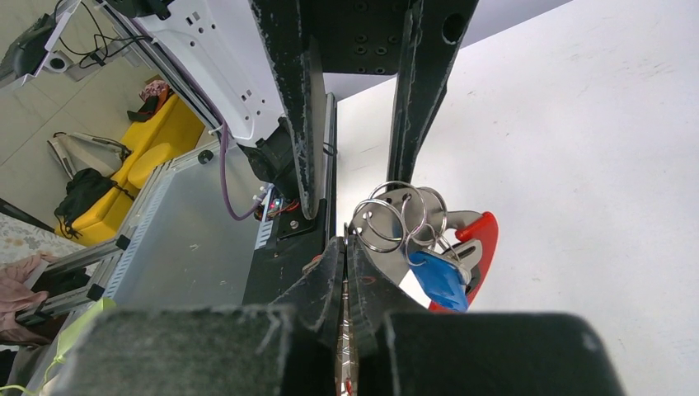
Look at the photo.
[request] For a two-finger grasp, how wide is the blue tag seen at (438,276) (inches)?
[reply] approximately 0.7 in
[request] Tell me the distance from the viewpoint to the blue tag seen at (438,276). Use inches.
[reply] approximately 6.1 in
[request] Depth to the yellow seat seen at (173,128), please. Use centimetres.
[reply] approximately 277.6 cm
